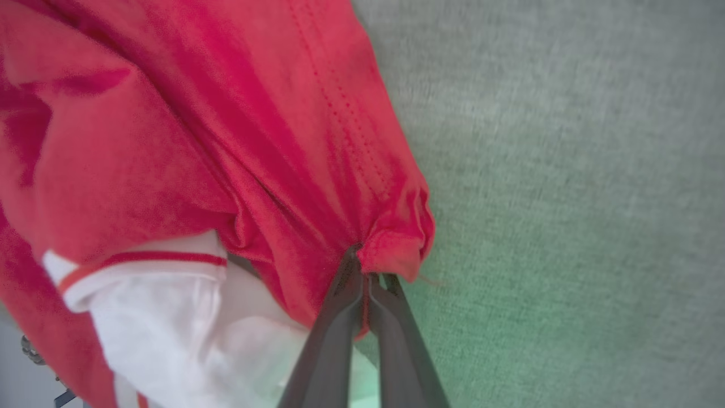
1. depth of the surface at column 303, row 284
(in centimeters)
9.4 cm
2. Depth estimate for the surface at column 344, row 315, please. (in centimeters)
6.8 cm
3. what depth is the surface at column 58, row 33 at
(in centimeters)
8.2 cm
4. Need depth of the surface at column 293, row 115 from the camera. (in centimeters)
8.4 cm
